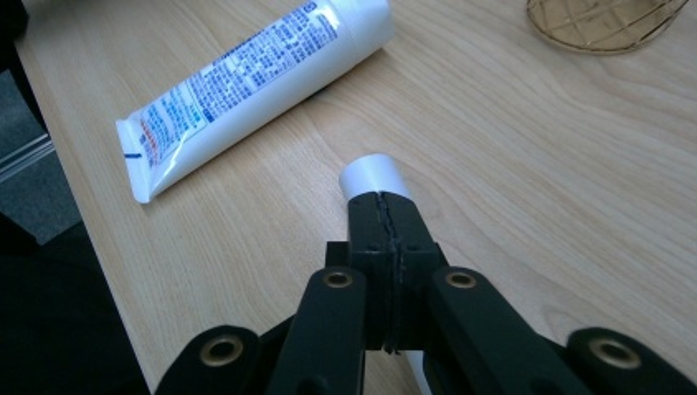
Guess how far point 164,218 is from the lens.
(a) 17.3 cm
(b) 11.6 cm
(a)
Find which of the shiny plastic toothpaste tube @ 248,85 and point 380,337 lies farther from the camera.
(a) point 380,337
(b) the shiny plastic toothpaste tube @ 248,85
(b)
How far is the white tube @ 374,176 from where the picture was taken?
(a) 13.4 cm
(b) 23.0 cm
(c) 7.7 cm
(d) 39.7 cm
(a)
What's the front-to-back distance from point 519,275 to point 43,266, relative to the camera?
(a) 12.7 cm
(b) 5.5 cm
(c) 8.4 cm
(c)
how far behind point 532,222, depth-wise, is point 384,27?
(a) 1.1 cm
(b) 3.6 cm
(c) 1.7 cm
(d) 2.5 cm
(b)
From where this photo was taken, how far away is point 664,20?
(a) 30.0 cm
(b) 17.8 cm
(b)
